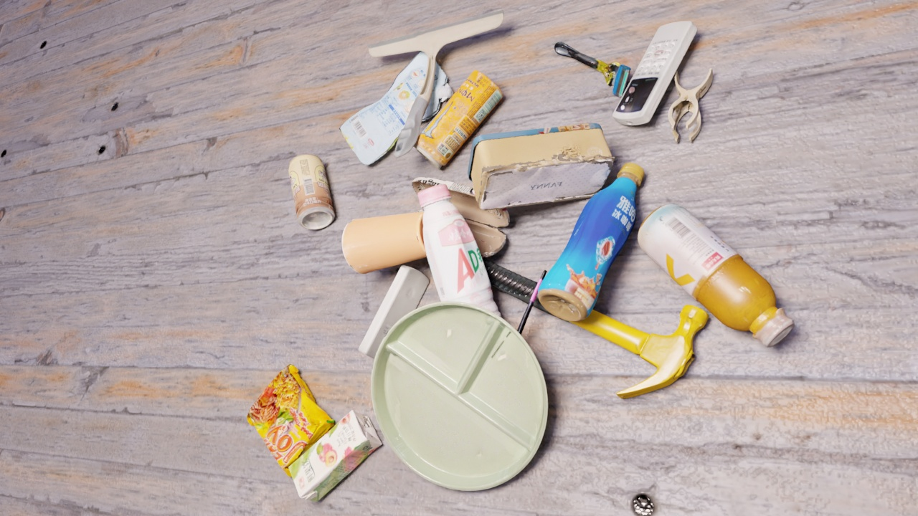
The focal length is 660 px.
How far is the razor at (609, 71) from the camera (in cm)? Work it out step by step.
Opposite edges: (554, 51), (629, 79)
Physical span across the view: about 11.2 cm
Span in pixels = sqrt((629 - 554)^2 + (79 - 51)^2) = 80 px
Depth = focal length * physical span / span in pixels = 660 * 11.2 / 80 = 92.4 cm
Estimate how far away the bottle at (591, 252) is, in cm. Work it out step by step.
Opposite edges: (633, 162), (556, 316)
Physical span across the view: about 20.5 cm
Span in pixels = sqrt((633 - 556)^2 + (316 - 162)^2) = 172 px
Depth = focal length * physical span / span in pixels = 660 * 20.5 / 172 = 78.7 cm
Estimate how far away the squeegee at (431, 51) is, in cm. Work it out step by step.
Opposite edges: (368, 52), (503, 16)
Physical span across the view: about 20.9 cm
Span in pixels = sqrt((503 - 368)^2 + (52 - 16)^2) = 140 px
Depth = focal length * physical span / span in pixels = 660 * 20.9 / 140 = 98.5 cm
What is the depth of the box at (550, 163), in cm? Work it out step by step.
Opposite edges: (469, 175), (614, 158)
Physical span across the view: about 18.2 cm
Span in pixels = sqrt((614 - 469)^2 + (175 - 158)^2) = 146 px
Depth = focal length * physical span / span in pixels = 660 * 18.2 / 146 = 82.3 cm
